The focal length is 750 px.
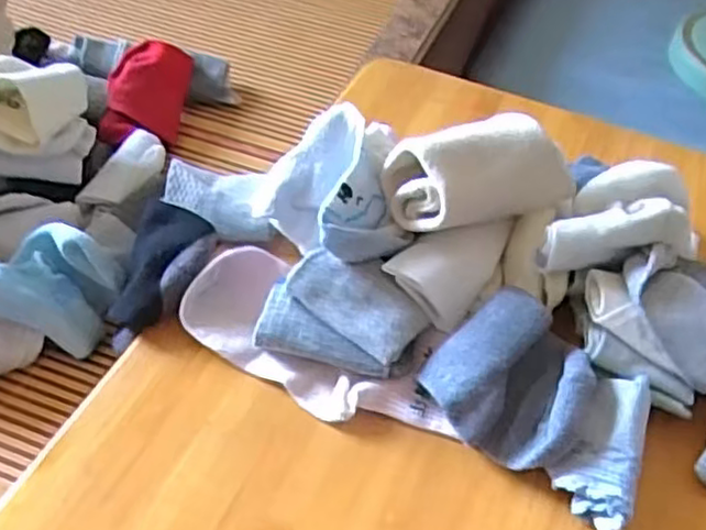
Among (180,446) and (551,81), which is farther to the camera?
(551,81)

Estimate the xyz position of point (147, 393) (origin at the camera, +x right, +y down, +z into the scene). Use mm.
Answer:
(-120, 75, 436)

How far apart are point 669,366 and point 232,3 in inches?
23.99

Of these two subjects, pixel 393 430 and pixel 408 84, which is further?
pixel 408 84

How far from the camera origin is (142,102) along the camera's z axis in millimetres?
626

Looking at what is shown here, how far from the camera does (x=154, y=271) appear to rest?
45.9 centimetres

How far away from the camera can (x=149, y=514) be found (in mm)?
388

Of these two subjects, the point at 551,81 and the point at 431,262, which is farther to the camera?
the point at 551,81

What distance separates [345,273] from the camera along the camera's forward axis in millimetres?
444

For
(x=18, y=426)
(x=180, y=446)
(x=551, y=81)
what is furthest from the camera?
(x=551, y=81)

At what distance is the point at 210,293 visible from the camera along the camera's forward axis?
479 millimetres

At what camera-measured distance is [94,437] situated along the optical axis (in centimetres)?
41.9

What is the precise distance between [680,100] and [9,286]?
2.463ft

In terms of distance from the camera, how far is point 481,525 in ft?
1.286

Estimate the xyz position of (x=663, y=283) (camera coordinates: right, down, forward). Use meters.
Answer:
(0.180, 0.011, 0.433)

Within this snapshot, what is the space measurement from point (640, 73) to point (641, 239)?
0.542m

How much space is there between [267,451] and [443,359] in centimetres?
11.1

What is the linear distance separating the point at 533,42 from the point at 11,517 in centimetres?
81.2

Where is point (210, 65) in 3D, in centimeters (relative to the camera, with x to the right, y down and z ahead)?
(-13.0, -18.3, 68.4)

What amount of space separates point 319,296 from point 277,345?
3.8 centimetres

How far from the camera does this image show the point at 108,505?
390 millimetres

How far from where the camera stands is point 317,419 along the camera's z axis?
42.7 cm

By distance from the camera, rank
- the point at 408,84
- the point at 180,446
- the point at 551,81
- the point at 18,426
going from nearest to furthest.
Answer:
the point at 180,446 → the point at 18,426 → the point at 408,84 → the point at 551,81
